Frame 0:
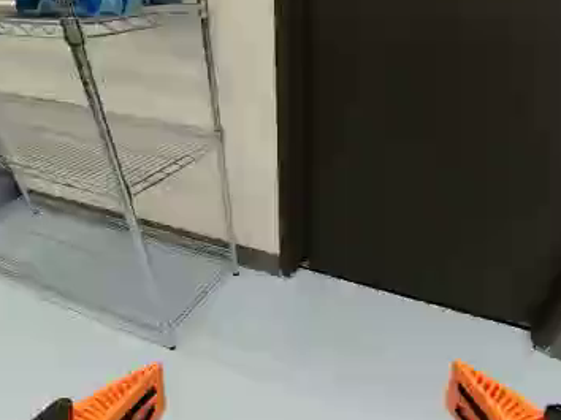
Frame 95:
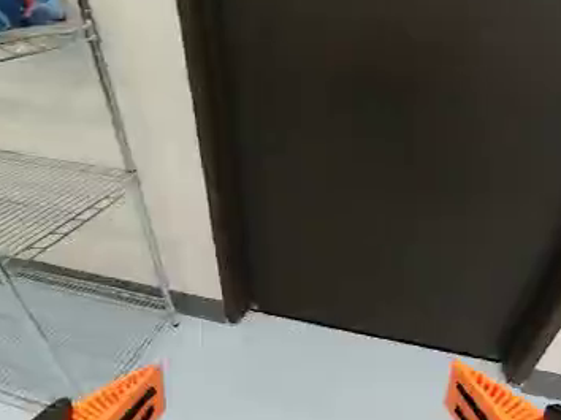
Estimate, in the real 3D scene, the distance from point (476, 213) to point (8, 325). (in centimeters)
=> About 145.2 centimeters
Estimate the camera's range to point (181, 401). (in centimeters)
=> About 98.9 centimeters
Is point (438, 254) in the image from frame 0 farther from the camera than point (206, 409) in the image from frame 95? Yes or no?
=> Yes
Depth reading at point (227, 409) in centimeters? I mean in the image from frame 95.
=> About 96.4 centimeters
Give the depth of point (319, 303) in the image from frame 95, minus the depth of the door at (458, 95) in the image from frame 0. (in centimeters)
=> 19.6 centimeters
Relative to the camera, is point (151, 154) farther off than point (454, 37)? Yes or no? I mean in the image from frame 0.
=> Yes
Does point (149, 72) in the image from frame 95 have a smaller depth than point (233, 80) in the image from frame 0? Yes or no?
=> Yes
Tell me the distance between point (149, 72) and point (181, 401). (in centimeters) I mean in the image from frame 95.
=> About 82.8 centimeters
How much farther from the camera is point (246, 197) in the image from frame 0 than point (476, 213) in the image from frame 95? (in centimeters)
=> 47.8 centimeters
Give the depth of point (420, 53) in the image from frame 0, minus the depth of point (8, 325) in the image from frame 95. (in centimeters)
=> -27.5 centimeters
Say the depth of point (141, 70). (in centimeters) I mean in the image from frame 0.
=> About 126.0 centimeters
